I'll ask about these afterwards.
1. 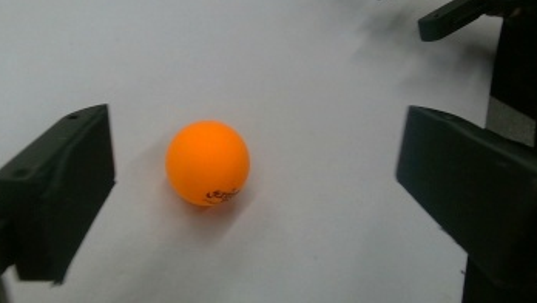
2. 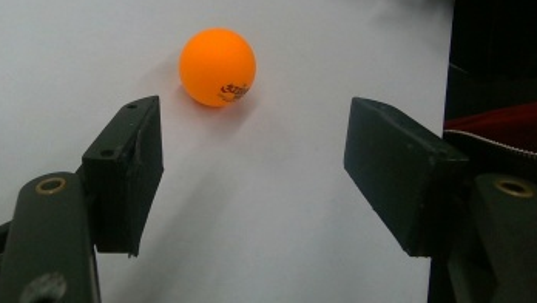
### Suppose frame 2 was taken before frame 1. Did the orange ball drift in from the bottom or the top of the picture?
The top.

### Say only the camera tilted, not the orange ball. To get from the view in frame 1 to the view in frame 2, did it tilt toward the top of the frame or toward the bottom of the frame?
Toward the bottom of the frame.

